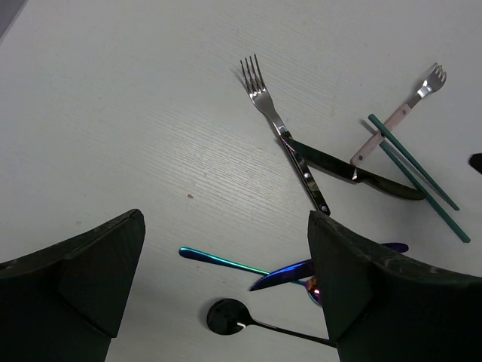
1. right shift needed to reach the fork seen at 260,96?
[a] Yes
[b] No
[a]
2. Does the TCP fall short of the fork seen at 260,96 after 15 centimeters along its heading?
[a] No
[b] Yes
[b]
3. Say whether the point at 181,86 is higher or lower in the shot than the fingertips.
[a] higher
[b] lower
[a]
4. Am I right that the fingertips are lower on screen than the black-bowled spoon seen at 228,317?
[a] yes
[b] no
[b]
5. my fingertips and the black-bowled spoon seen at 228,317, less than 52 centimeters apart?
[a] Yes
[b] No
[a]
